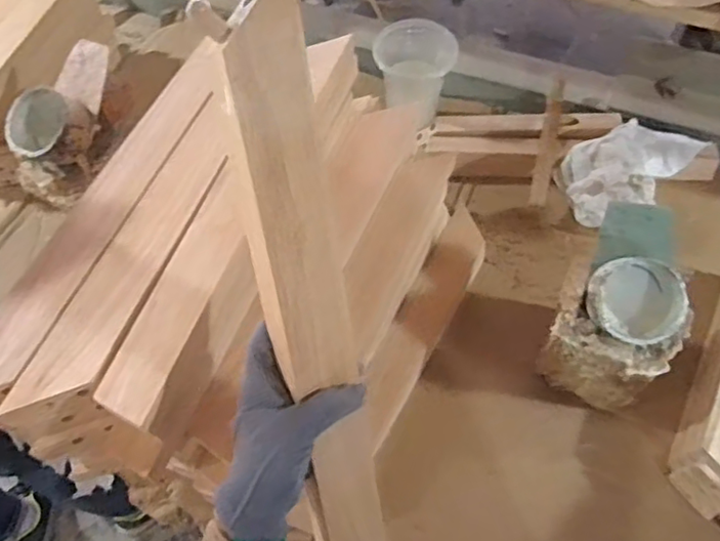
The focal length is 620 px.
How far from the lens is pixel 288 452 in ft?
1.351

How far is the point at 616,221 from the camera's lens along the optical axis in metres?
0.652

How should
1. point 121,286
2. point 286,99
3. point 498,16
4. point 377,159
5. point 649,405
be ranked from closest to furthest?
point 286,99
point 121,286
point 377,159
point 649,405
point 498,16

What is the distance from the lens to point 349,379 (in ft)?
1.473

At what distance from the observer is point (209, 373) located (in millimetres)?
549

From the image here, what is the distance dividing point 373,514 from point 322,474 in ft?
0.211

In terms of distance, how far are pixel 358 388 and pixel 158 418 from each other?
0.164m

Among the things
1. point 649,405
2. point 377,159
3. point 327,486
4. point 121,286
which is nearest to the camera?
point 327,486

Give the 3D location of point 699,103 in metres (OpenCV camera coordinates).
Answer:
(0.498, -0.244, 0.918)

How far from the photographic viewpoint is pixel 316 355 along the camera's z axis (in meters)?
0.431

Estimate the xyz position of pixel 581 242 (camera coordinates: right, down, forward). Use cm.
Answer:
(30.0, -3.8, 84.7)

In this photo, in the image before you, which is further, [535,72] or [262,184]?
[535,72]

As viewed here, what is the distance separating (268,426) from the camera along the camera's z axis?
417 millimetres

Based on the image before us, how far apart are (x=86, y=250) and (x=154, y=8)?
0.784m

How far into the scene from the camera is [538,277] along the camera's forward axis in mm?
832

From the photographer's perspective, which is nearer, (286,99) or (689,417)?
(286,99)

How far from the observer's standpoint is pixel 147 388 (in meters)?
0.469

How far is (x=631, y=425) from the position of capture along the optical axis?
731mm

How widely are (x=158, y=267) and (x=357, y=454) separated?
0.745 feet

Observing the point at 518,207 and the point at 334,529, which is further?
the point at 518,207

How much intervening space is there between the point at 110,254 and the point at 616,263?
476 mm

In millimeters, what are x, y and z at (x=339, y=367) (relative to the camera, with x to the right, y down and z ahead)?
(-15, 69, 442)

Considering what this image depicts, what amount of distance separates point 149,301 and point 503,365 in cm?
44.6
